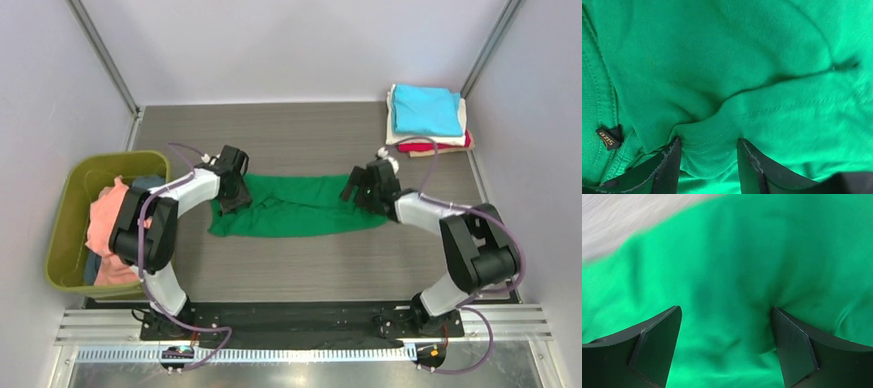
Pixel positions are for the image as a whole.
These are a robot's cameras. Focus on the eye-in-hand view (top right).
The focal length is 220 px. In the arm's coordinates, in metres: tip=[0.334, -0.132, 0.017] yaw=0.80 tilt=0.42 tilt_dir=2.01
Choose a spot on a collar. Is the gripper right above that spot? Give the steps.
Collar: pixel (587, 92)
Spot straight below the gripper: (710, 143)
Error right in the picture ≈ -0.071 m
Error up in the picture ≈ 0.039 m
Picture right, in the arm's axes = (cos(yaw), sin(yaw)) = (cos(0.80), sin(0.80)) = (0.697, 0.717)
Picture up, in the arm's axes = (-sin(yaw), cos(yaw)) = (-0.717, 0.697)
Move = error right × picture right + error up × picture up = -0.071 × (0.697, 0.717) + 0.039 × (-0.717, 0.697) = (-0.077, -0.024) m
New position = tip + move = (0.334, -0.132) + (-0.077, -0.024) = (0.257, -0.156) m
Length of the move = √((-0.077)² + (-0.024)²) = 0.081 m
Lined up (within 0.02 m)? 0.081 ≥ 0.02, so no
